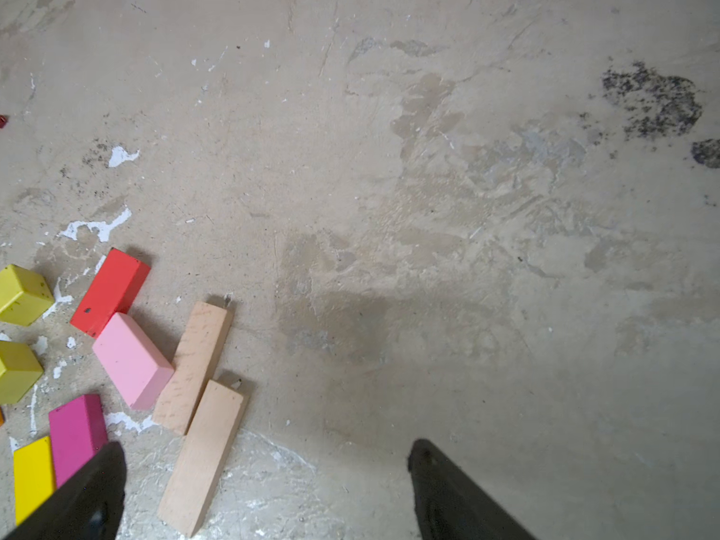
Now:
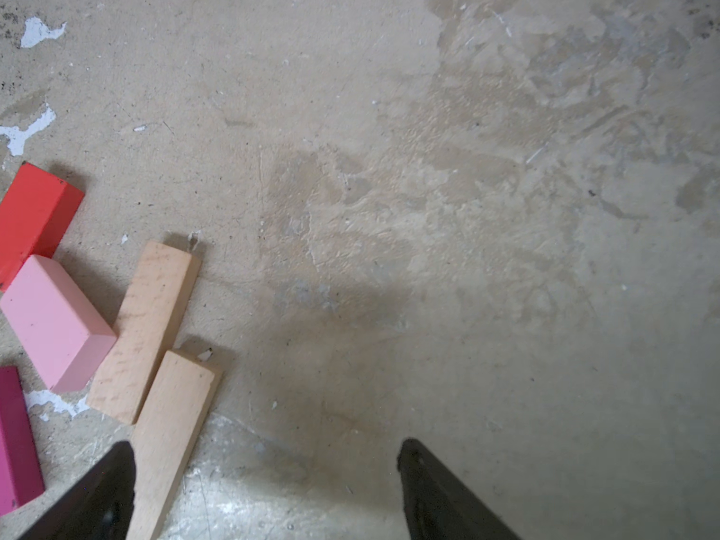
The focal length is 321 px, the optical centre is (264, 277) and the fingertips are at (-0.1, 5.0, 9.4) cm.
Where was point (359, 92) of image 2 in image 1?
[345, 191]
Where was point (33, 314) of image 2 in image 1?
[118, 354]
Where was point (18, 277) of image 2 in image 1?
[106, 328]
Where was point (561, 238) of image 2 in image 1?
[499, 293]
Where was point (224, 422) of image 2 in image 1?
[251, 436]
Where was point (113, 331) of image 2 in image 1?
[172, 366]
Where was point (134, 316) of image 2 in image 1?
[186, 355]
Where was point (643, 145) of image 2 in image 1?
[556, 223]
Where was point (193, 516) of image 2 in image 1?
[227, 510]
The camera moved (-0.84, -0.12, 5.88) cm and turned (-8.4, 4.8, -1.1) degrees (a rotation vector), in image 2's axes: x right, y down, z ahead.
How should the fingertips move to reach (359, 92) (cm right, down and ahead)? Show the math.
Same point in image 1: (345, 191)
Lens distortion: small, but non-square pixels can throw off triangulation
Depth ≈ 16.5 cm
Right of the camera ≈ 4.9 cm
Down from the camera ≈ -8.9 cm
Offset = (right, down, depth) - fingertips = (4.9, -8.9, 16.5) - (-0.1, 5.0, 9.4) = (5.0, -13.9, 7.1) cm
Between the fingers? no
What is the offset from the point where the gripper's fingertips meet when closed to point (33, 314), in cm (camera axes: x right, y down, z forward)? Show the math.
Same point in image 1: (118, 354)
Lens distortion: small
Without the rotation = (118, 354) rotated by (8.4, -4.8, 1.1) degrees = (87, 305)
Shift in x = 87 - 33 = 54 px
Pixels from centre = 87 - 264 = -177 px
Depth = (focal length · move right - pixels from centre · move ahead) / shift = (321 · (-0.84) - (-177) · 5.88) / 54 = (-269.64 - (-1040.76)) / 54 = 771.12 / 54 = 14.3 cm
Right of the camera = (x - centre x) · depth / focal length = (33 - 264) · 14.3 / 321 = -10.3 cm
Down from the camera = (y - centre y) · depth / focal length = (314 - 277) · 14.3 / 321 = 1.6 cm
Offset = (right, down, depth) - fingertips = (-10.3, 1.6, 14.3) - (-0.1, 5.0, 9.4) = (-10.2, -3.4, 4.9) cm
Between the fingers? no
